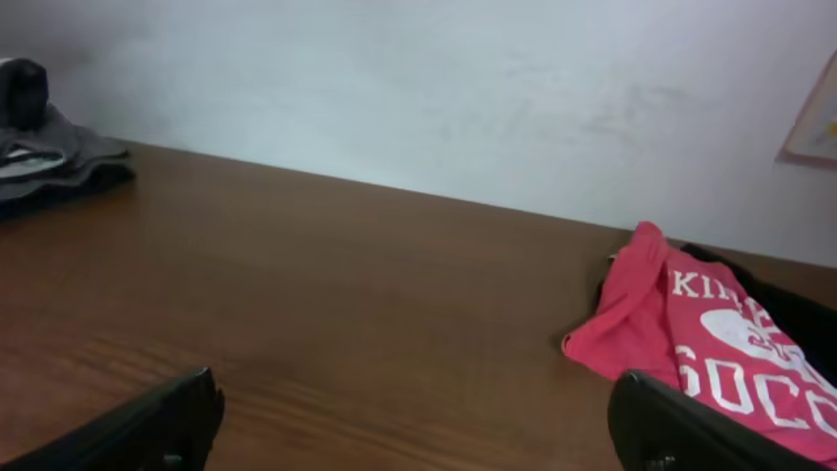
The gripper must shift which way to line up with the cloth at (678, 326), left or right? right
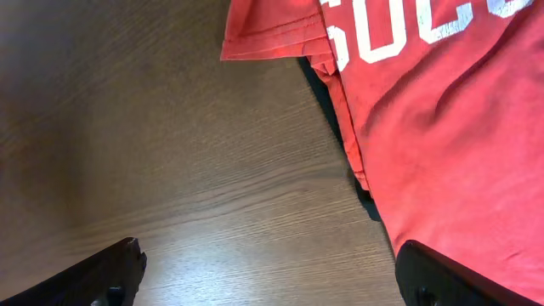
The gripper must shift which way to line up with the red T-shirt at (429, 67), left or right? right
